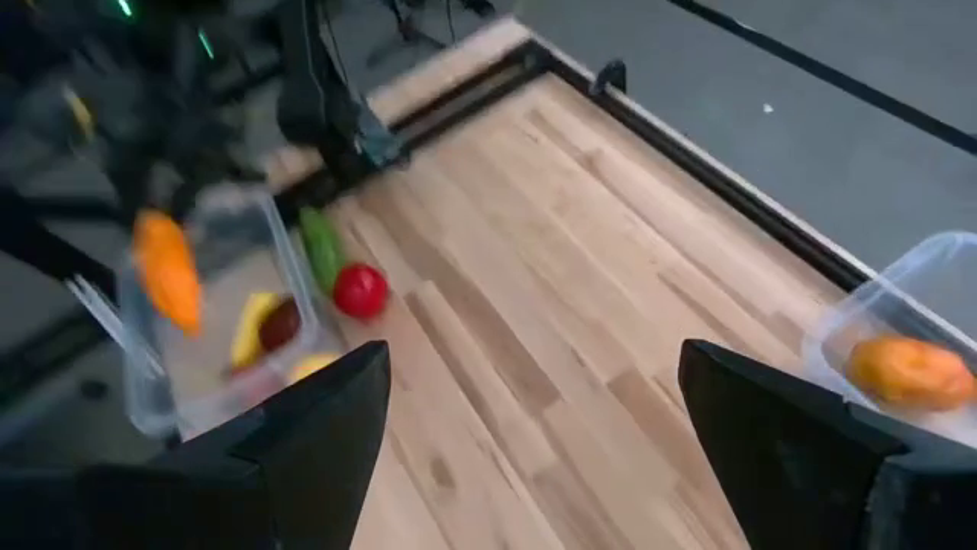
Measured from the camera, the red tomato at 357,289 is 23.7 in away.
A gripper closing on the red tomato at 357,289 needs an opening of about 2.5 in.
